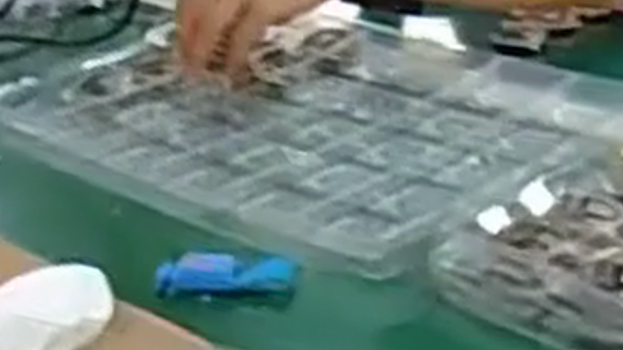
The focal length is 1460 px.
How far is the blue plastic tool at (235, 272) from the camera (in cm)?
86.7
